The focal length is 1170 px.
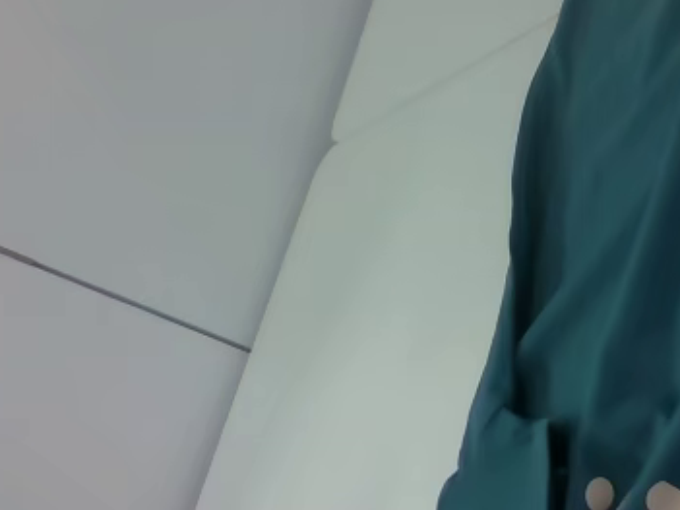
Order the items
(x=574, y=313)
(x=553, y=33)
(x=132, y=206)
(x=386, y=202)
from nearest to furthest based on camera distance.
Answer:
(x=574, y=313) < (x=553, y=33) < (x=386, y=202) < (x=132, y=206)

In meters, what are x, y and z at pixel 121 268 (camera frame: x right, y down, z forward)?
(-0.175, 0.011, 0.947)

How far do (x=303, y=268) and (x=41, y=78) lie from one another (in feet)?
0.832

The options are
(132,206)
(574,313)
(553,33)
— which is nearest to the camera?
(574,313)

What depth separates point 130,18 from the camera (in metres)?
0.971

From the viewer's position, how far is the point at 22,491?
0.897 m

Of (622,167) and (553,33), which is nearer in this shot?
(622,167)

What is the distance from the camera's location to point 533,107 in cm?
61.4

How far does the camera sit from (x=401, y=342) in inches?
27.31

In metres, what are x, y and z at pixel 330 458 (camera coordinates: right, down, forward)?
(-0.006, 0.126, 0.722)

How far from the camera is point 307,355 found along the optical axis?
0.833m

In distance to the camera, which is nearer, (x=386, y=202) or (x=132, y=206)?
(x=386, y=202)

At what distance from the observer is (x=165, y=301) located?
0.958 meters

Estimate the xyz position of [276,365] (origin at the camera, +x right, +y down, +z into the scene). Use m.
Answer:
(-0.048, 0.084, 0.889)

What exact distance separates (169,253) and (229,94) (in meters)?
0.146

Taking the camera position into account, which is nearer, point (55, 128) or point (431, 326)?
point (431, 326)

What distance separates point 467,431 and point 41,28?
565 millimetres

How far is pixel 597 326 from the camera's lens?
0.486 meters

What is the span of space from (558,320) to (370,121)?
1.388 ft

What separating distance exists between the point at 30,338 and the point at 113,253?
93 millimetres

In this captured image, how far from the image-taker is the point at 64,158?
3.078 ft

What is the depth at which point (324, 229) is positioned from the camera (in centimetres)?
91.4

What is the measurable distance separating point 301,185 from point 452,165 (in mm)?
303
